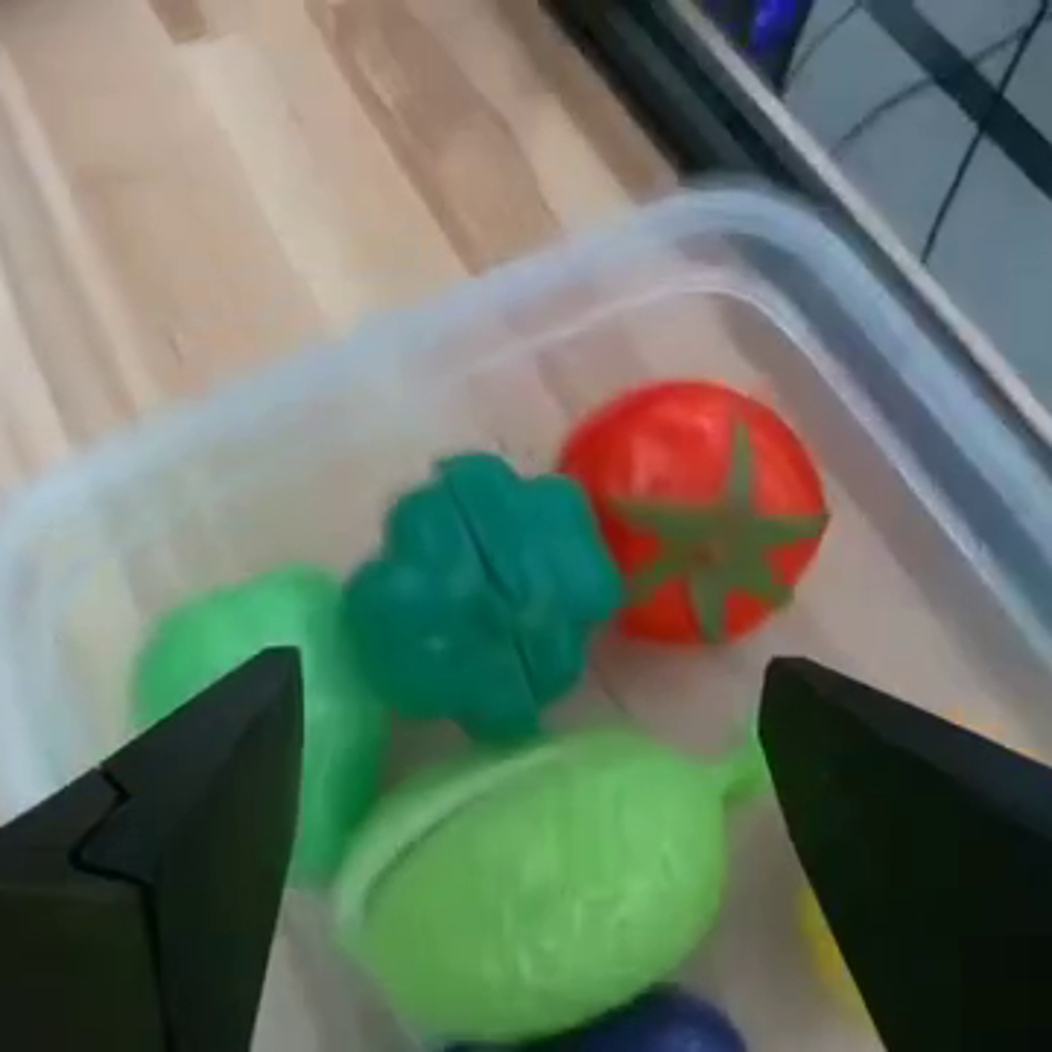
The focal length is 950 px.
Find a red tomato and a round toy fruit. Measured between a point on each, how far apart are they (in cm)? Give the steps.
Red tomato: at (688, 463), depth ≈ 17.8 cm
Round toy fruit: at (533, 875), depth ≈ 15.6 cm
Difference in the image plane ≈ 7.6 cm
Depth difference = 17.8 - 15.6 = 2.2 cm
Total distance = √(difference in the image plane² + depth difference²) = √(7.6² + 2.2²) = 7.9 cm
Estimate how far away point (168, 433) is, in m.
0.164
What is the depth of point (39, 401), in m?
0.245
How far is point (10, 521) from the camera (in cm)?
15.7
